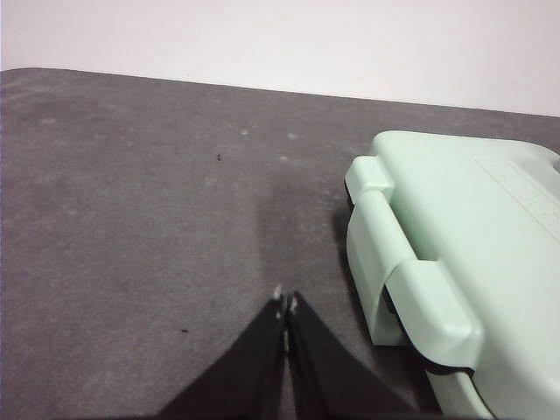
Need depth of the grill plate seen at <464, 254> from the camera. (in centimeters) Somewhere near 20.8 centimeters.
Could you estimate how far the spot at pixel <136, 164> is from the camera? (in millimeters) Looks like 414 millimeters.
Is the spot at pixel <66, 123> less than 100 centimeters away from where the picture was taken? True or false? true
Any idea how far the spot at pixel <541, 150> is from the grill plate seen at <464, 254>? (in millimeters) Straight line: 198 millimeters.
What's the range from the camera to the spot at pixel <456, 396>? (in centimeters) The depth is 18.8 centimeters.
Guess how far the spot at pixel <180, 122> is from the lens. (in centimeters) 51.9 centimeters.
